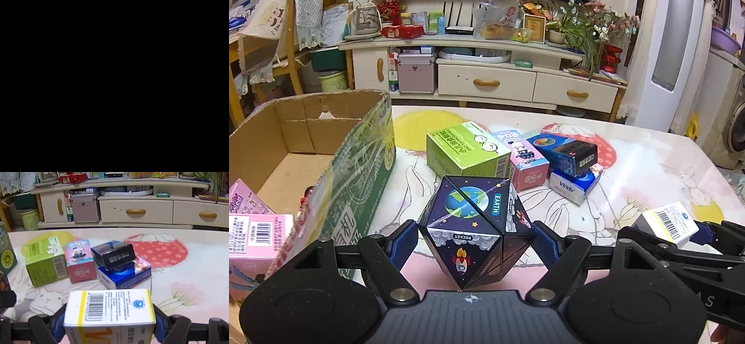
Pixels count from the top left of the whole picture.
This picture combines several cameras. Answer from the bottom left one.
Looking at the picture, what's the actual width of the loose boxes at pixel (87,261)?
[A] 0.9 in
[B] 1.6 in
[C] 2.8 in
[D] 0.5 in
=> [B]
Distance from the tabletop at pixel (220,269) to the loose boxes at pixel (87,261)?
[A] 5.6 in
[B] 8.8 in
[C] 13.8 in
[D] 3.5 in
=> [B]
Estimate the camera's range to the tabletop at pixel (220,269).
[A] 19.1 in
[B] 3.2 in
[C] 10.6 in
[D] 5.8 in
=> [C]
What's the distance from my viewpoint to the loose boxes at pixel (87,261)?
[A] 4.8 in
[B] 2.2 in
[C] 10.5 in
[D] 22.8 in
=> [C]
